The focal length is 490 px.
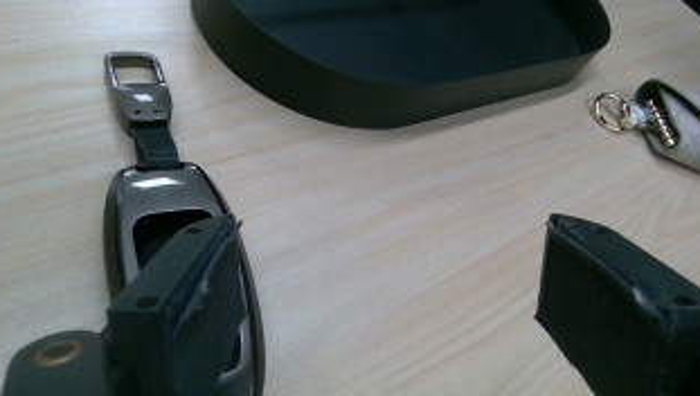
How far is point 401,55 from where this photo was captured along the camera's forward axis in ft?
0.92

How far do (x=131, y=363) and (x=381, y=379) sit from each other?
0.378ft

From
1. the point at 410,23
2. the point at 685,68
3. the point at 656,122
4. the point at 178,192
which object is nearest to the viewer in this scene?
the point at 178,192

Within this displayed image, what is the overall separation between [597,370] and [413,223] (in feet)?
0.44

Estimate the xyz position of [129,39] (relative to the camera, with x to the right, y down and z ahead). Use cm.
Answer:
(-9.6, -6.9, 21.3)

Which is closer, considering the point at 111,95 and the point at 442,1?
the point at 111,95

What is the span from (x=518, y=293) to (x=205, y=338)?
16.5 centimetres

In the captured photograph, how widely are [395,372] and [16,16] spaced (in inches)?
8.01

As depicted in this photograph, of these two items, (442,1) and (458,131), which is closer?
(458,131)

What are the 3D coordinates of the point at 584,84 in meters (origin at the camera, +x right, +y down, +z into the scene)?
(0.164, -0.079, 0.346)

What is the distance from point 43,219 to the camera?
0.15 m

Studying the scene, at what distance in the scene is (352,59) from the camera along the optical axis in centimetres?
26.1

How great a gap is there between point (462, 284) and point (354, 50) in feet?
0.45

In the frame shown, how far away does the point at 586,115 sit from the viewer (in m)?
0.32

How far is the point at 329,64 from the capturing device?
9.93 inches

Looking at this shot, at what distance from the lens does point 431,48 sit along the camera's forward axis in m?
0.29

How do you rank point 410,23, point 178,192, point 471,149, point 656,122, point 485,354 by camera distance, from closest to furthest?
point 178,192 < point 485,354 < point 471,149 < point 410,23 < point 656,122

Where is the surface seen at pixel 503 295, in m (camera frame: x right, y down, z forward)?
(0.065, 0.042, 0.207)

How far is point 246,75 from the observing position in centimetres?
22.0

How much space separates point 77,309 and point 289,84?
0.12m

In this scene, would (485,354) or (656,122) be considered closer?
(485,354)

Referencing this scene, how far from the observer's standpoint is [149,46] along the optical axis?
214 mm

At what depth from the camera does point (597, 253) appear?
0.08 metres
